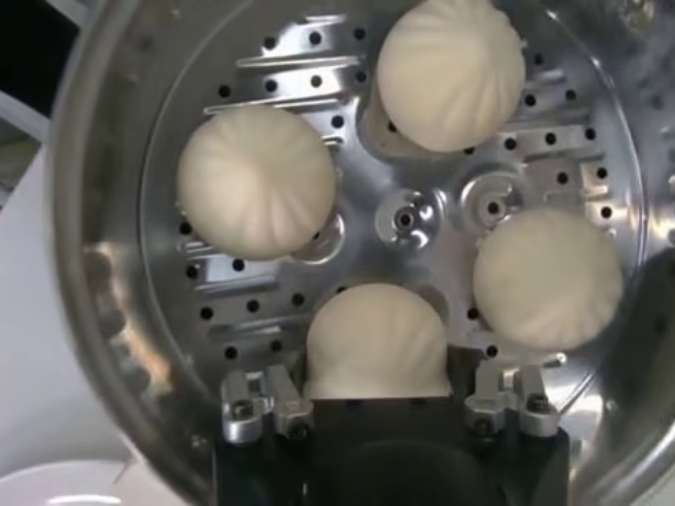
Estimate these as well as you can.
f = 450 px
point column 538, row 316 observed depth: 20.7 cm
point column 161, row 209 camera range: 24.5 cm
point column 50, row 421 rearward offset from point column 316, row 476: 26.9 cm
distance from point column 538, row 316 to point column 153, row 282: 19.4 cm
